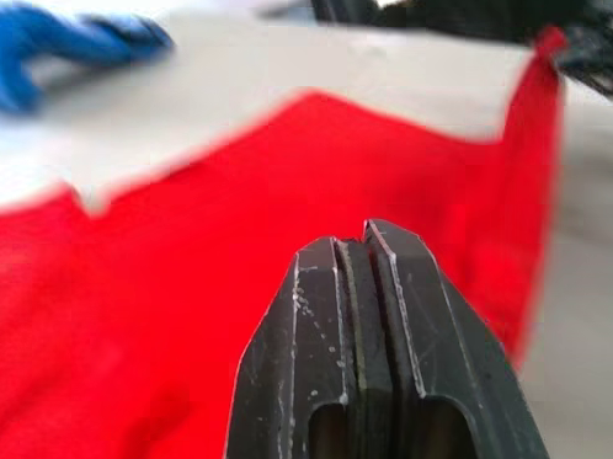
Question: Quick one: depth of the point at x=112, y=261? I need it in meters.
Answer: Approximately 0.286 meters

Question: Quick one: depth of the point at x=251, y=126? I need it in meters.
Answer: Approximately 0.444 meters

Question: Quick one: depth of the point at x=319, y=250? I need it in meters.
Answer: Approximately 0.079 meters

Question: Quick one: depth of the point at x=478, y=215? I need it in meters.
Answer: Approximately 0.302 meters

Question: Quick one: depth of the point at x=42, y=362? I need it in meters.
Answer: Approximately 0.227 meters

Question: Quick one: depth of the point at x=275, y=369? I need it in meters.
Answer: Approximately 0.061 meters

